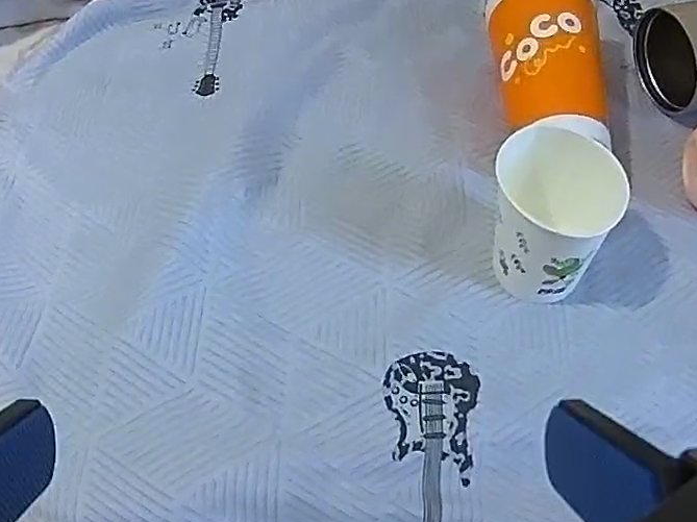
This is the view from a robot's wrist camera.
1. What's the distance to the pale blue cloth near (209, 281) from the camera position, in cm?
Roughly 43.0 centimeters.
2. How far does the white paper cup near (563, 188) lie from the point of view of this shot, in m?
Roughly 0.370 meters.
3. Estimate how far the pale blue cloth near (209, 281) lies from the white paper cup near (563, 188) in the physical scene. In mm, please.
Roughly 196 millimeters.
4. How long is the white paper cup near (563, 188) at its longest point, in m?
Roughly 0.093 meters.
